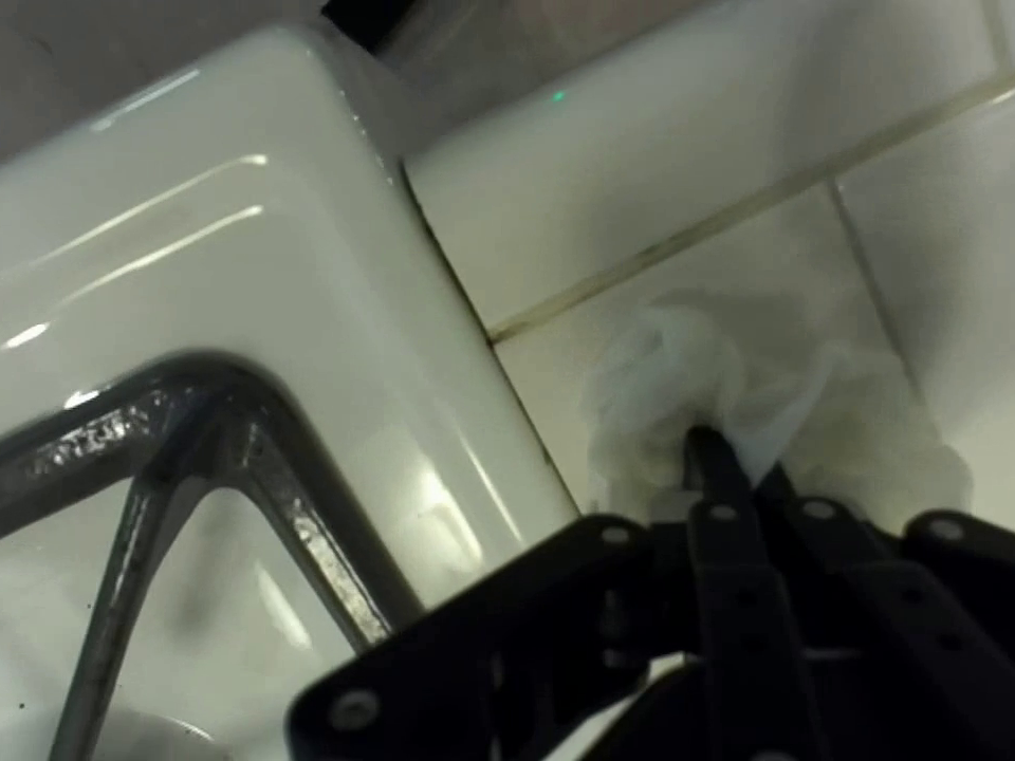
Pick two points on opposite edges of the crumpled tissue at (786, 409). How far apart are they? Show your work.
True size ≈ 7.7 cm
Edges: (582, 403), (929, 414)
Apparent size = sqrt((929 - 582)^2 + (414 - 403)^2) = 347 px
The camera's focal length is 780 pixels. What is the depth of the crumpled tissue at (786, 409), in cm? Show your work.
Depth = focal length * true size / apparent size = 780 * 7.7 / 347 = 17.3 cm
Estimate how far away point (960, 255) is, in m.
0.166
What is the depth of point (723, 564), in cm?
10.6
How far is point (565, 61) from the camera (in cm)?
98.2
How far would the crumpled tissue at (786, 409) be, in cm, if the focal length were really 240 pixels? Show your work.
Depth = focal length * true size / apparent size = 240 * 7.7 / 347 = 5.3 cm
